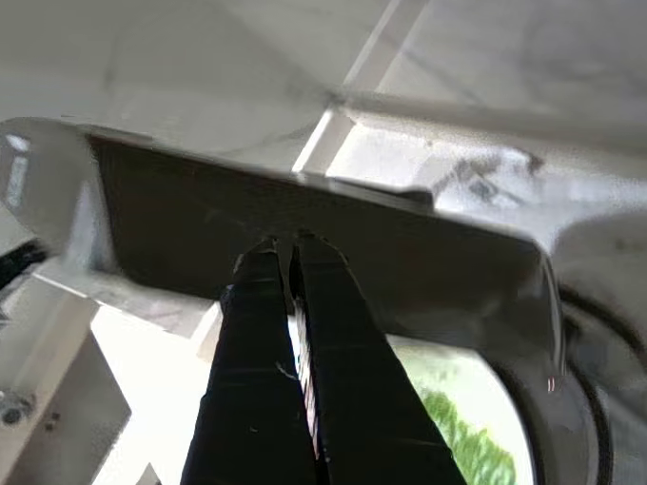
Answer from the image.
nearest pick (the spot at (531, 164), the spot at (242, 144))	The spot at (531, 164).
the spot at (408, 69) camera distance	65cm.
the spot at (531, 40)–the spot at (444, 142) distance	27cm.
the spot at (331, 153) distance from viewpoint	92cm.
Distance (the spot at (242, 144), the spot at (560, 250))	47cm.
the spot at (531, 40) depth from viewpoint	48cm.
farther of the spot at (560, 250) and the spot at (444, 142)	The spot at (444, 142).
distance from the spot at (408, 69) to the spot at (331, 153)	29cm.
